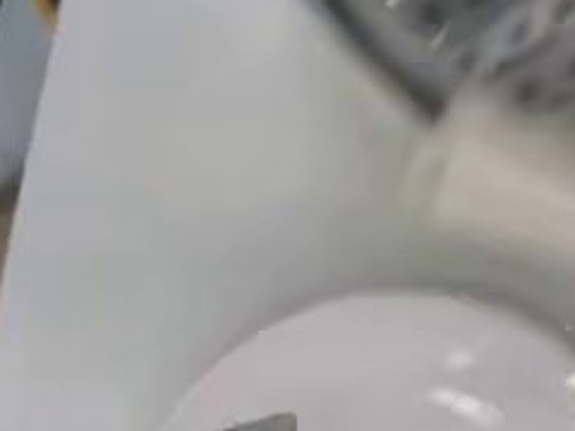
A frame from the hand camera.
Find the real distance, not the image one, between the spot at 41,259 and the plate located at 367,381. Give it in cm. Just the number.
19.3

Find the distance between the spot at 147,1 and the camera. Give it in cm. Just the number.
46.9

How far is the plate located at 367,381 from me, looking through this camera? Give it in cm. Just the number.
44.8

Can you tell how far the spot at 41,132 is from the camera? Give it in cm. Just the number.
46.8

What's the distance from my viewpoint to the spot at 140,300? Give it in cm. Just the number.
46.2

